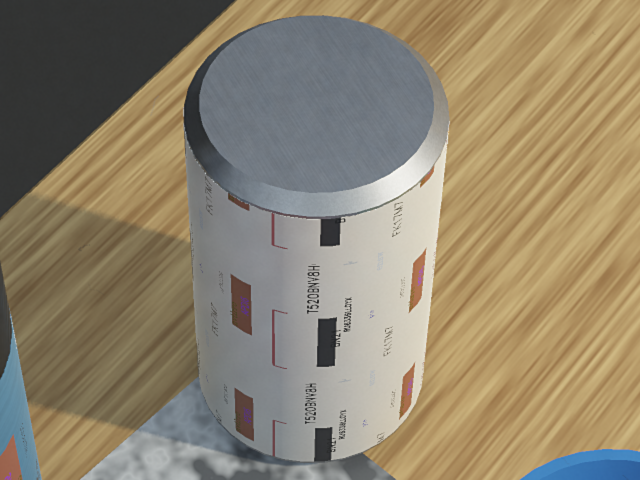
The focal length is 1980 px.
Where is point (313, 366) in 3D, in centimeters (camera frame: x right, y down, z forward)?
(-0.2, 3.3, 52.3)

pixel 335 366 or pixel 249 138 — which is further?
pixel 335 366

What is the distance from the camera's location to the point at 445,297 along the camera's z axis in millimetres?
604

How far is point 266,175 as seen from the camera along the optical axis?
474 mm

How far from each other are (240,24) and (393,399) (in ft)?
0.568

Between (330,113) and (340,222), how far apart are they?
0.096ft

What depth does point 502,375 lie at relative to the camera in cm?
58.7

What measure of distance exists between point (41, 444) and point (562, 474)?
0.541ft

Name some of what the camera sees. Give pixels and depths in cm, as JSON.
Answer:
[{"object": "can", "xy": [313, 232], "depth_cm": 47.7}]

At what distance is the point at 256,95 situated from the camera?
0.490 m

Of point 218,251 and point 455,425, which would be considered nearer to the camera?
point 218,251

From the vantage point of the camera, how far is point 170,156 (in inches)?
25.04

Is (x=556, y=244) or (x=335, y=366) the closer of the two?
(x=335, y=366)

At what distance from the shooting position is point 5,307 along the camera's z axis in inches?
17.36

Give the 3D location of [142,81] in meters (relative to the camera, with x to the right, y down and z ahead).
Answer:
(-0.105, -0.094, 1.176)

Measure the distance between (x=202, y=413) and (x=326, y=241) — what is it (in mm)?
115

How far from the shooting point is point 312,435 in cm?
55.1

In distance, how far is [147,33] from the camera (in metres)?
1.152
